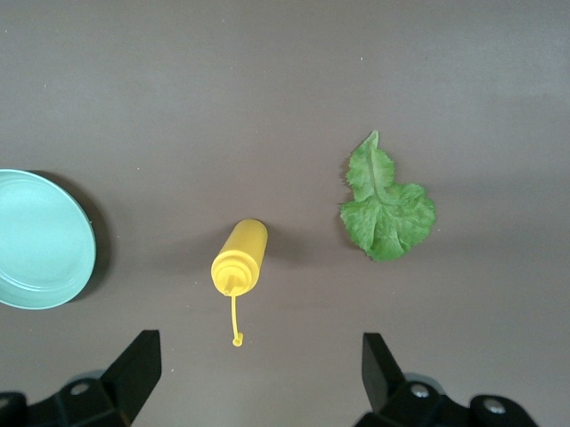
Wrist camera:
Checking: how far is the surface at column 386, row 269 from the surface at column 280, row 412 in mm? 293 millimeters.
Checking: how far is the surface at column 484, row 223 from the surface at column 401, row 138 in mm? 168 millimeters.
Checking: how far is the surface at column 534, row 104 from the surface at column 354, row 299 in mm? 345 millimeters.
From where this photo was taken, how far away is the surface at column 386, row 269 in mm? 488 millimeters.
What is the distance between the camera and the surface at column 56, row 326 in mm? 521 millimeters.
